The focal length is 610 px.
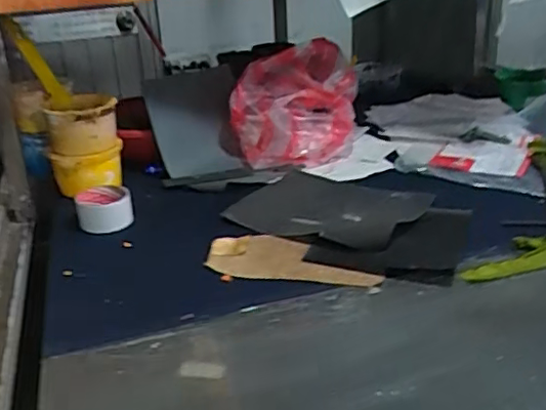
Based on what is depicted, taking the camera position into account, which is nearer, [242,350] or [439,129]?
[242,350]

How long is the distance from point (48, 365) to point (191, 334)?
16.2 cm

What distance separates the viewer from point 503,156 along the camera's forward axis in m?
1.167

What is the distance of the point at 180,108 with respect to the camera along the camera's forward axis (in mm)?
1198

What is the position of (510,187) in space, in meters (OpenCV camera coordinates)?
(0.408, -0.031, 1.046)

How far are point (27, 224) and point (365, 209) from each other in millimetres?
554

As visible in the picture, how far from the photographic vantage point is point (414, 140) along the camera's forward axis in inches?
51.49

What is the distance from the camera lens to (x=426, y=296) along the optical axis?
0.775 m

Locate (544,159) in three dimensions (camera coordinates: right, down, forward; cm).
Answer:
(50.2, -8.4, 112.4)

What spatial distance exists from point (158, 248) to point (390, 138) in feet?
1.973

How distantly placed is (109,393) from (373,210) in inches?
20.59

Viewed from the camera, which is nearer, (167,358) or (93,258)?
(167,358)

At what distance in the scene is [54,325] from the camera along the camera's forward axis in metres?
0.755

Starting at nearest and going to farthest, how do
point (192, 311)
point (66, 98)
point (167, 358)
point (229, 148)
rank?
point (167, 358) < point (192, 311) < point (66, 98) < point (229, 148)

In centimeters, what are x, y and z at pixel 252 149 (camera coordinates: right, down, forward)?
(-3.9, -10.7, 117.2)

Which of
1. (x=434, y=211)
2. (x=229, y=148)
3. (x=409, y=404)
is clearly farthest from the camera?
(x=229, y=148)

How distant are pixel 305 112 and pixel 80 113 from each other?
1.407 ft

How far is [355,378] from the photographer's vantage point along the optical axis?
0.633 meters

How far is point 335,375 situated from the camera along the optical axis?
64.1cm

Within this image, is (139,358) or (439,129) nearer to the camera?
(139,358)

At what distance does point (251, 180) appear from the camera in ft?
3.660

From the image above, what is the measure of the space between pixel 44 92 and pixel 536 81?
3.575 feet

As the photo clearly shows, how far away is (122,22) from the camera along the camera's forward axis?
7.246 ft
